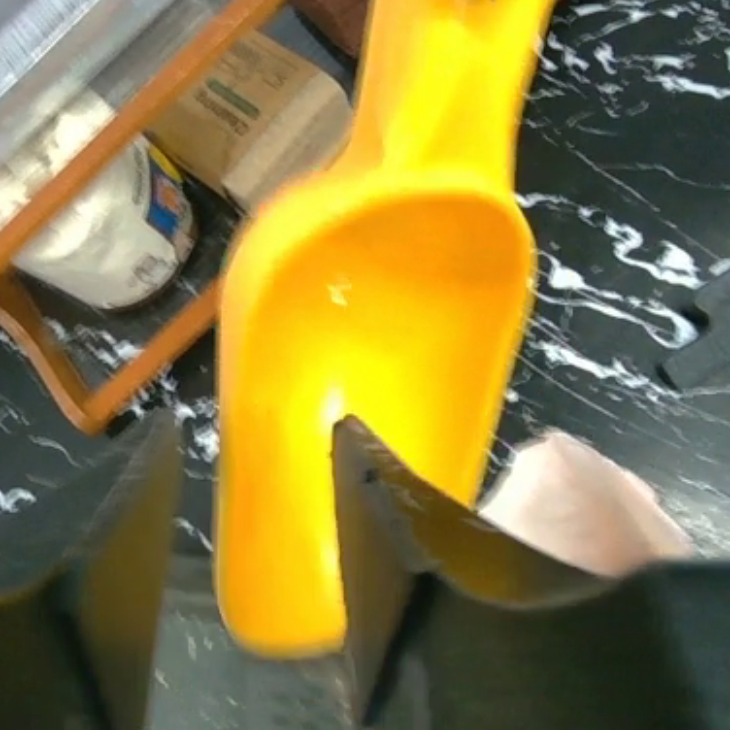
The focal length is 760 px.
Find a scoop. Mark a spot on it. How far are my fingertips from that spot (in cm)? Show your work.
Where the fingertips would meet: at (251, 431), depth ≈ 14.9 cm
Scoop: at (381, 278), depth ≈ 14.5 cm
Ahead = object depth - fingertip depth = 14.5 - 14.9 = -0.4 cm
Right of the fingertips ≈ 2.5 cm
Down from the fingertips ≈ -3.0 cm
Straight-line distance = sqrt(ahead^2 + right^2 + down^2) = sqrt((-0.4)^2 + 2.5^2 + (-3.0)^2) = 3.9 cm
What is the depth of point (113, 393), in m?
0.536
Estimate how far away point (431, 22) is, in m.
0.108
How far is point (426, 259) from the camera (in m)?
0.140
